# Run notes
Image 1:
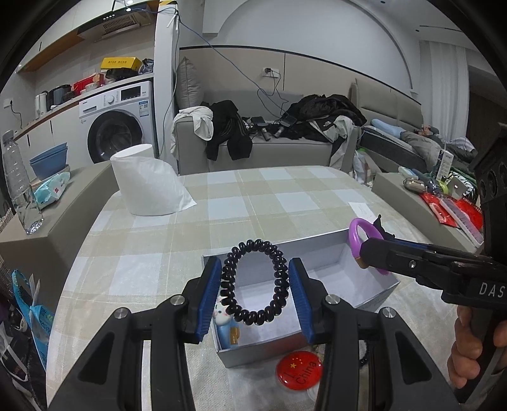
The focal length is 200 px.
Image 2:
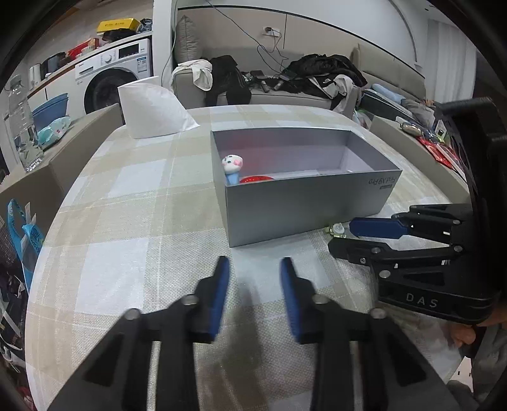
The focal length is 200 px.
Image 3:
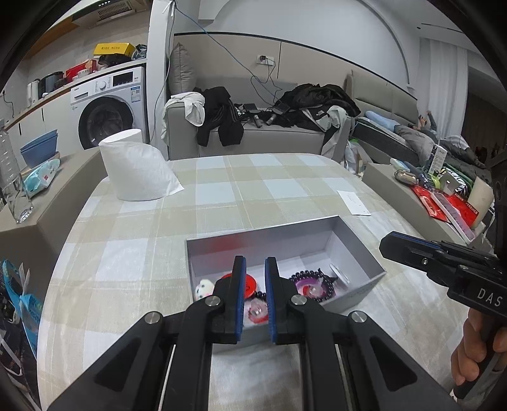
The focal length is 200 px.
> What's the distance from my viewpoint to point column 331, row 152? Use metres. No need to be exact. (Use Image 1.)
About 1.3 m
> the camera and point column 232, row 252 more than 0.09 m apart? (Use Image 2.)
Yes
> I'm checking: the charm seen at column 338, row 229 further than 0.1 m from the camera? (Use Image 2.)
Yes
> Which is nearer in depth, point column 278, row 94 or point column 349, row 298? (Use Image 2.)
Point column 349, row 298
